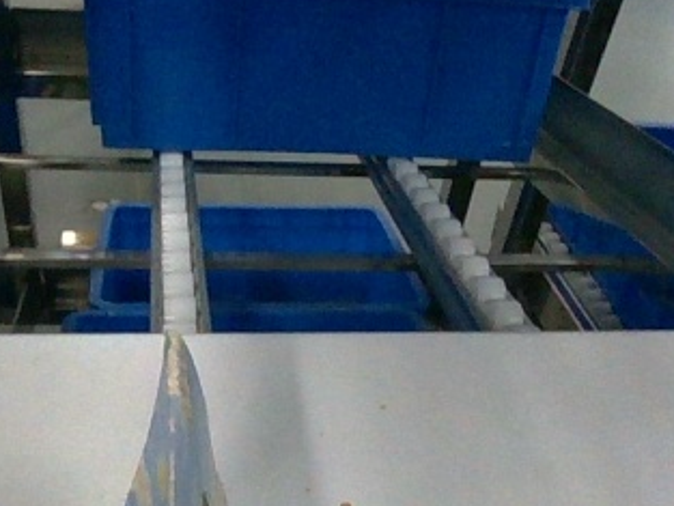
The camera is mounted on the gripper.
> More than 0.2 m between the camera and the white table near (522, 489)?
yes
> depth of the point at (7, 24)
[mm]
1035 mm
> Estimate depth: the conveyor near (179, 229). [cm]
68.9 cm
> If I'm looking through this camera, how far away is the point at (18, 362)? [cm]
41.2 cm
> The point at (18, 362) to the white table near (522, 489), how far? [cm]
24.9 cm
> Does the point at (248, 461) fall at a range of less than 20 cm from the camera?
no
